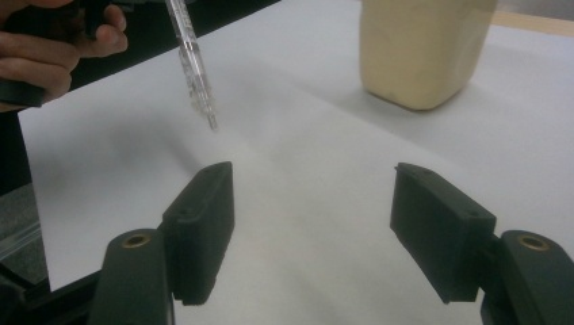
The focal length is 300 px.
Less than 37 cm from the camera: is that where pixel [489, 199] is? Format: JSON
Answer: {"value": true}
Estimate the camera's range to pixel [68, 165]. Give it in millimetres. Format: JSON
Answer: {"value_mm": 284}
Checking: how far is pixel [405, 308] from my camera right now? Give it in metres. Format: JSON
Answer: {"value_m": 0.153}
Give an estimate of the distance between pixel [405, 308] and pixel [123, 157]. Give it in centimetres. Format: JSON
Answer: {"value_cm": 26.4}
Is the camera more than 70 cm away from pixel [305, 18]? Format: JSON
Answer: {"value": false}
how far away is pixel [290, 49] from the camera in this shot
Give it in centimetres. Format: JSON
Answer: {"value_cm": 39.0}
